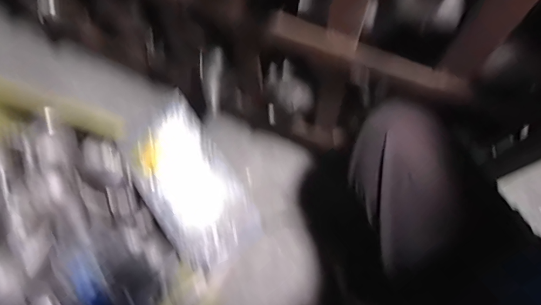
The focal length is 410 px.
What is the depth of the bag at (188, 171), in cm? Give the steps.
Edges: (149, 122), (235, 254)
Real size ≈ 23.3 cm
Size in the image = √((235 − 149)² + (254 − 122)²) = 158 px
Depth = focal length × real size ÷ size in the image = 410 × 23.3 ÷ 158 = 60.5 cm
